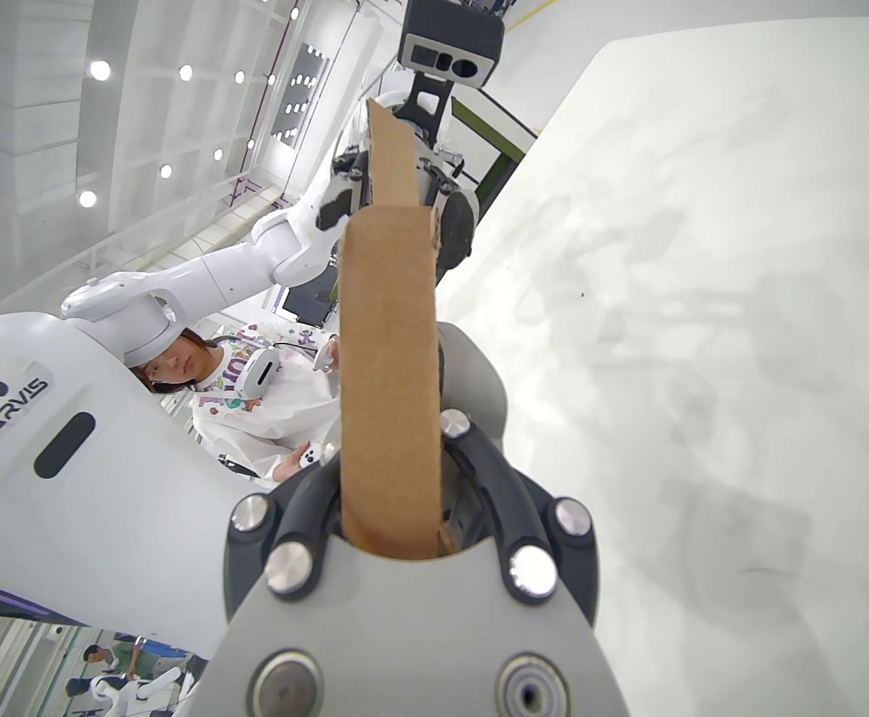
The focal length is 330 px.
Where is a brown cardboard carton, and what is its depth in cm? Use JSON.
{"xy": [390, 399], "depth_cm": 7.5}
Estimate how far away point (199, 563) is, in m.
0.357
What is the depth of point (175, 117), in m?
4.223
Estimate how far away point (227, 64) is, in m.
4.442
